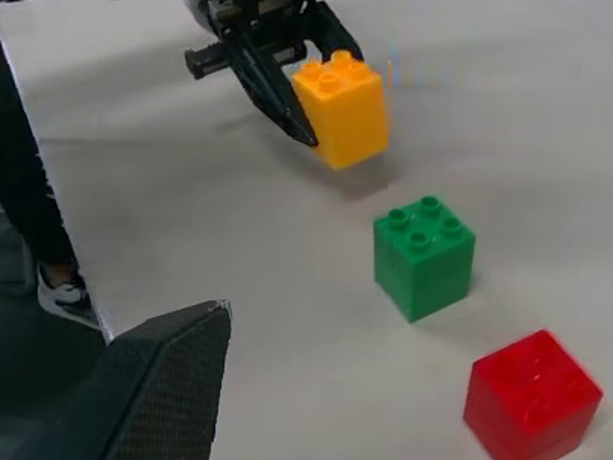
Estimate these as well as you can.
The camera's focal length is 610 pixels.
would the yellow-orange cube at x=339, y=110 be more than 6 cm across
no
depth of the green cube at x=424, y=258
22.9 cm
Which is closest to the camera between the yellow-orange cube at x=339, y=110 and the red cube at x=528, y=400?
the red cube
